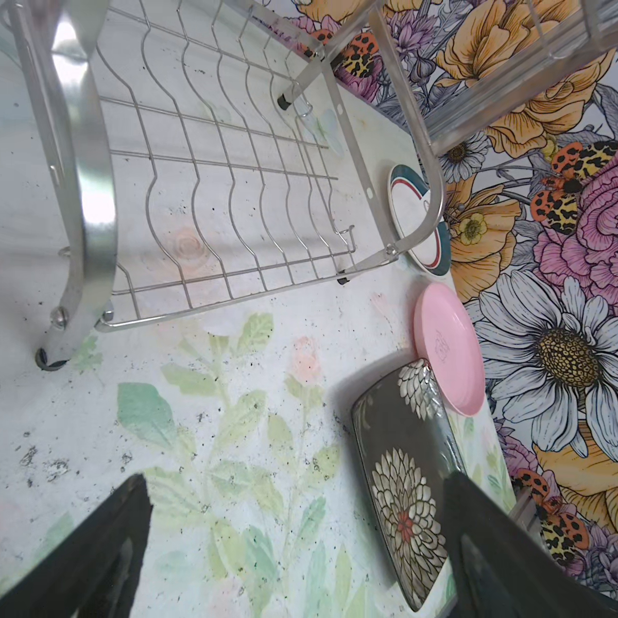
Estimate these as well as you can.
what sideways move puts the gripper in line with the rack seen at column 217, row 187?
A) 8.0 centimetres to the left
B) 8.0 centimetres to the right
A)
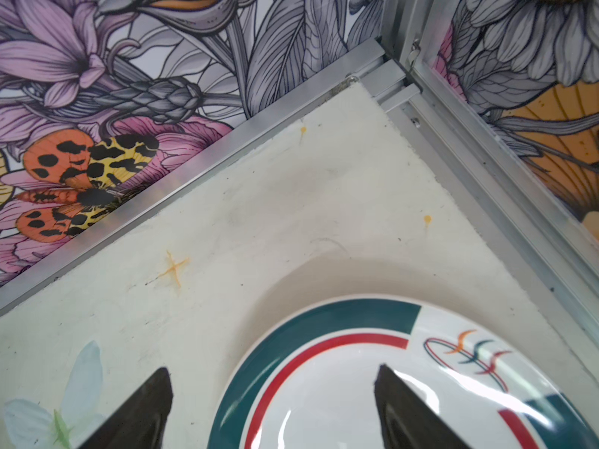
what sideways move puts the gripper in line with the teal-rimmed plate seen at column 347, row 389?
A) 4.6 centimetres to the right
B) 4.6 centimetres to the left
A)
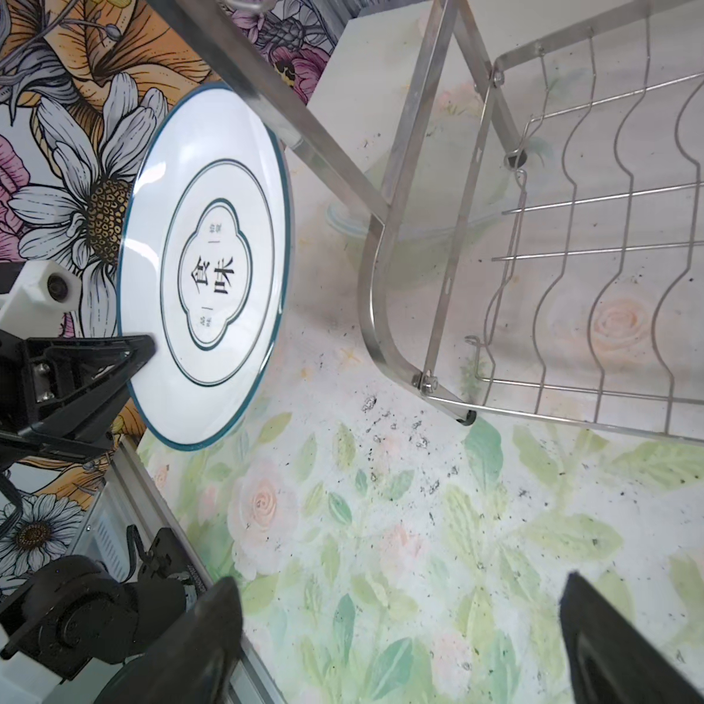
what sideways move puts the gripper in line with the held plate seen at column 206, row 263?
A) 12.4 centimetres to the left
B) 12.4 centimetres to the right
A)
